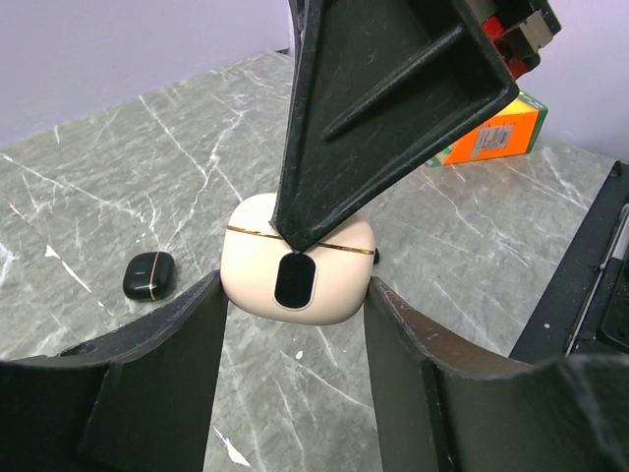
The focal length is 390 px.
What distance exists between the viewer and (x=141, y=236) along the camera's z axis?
0.425 meters

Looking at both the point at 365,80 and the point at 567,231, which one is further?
the point at 567,231

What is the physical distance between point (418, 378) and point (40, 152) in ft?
2.139

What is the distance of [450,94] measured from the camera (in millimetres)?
116

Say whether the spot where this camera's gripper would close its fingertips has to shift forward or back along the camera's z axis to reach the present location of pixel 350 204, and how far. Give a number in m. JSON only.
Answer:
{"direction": "back", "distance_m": 0.029}

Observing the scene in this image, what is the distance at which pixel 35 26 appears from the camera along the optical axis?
53.6 cm

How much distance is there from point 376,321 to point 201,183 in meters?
0.424

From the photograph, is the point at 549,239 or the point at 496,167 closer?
the point at 549,239

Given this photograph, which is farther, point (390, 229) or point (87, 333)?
point (390, 229)

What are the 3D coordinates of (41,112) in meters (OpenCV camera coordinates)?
(-0.424, -0.197, 0.595)

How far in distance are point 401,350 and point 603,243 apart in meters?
0.454

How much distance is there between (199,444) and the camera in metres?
0.109

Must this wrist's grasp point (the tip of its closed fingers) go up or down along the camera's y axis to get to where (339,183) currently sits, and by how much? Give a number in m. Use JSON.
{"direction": "up", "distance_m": 0.035}

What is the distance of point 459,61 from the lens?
111 millimetres

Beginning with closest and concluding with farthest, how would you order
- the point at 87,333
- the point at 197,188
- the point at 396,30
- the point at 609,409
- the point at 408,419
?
1. the point at 609,409
2. the point at 408,419
3. the point at 396,30
4. the point at 87,333
5. the point at 197,188

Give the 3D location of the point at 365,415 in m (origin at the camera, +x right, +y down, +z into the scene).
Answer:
(0.039, 0.132, 0.285)

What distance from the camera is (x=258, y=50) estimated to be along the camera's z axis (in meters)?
0.846

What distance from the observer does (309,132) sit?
4.56 inches

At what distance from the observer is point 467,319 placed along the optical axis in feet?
1.133

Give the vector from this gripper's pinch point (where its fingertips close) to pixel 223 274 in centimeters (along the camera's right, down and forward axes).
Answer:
(-2.5, -0.5, -1.7)

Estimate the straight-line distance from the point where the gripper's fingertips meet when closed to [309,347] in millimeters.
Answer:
192

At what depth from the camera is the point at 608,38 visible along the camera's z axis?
50.9 centimetres

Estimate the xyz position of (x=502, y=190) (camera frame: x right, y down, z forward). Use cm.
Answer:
(23.9, -6.1, 48.3)

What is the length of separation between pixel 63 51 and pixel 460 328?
668 mm

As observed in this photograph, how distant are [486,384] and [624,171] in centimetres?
63.8

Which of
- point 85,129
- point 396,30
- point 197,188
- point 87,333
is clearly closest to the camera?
point 396,30

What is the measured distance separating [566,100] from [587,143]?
74mm
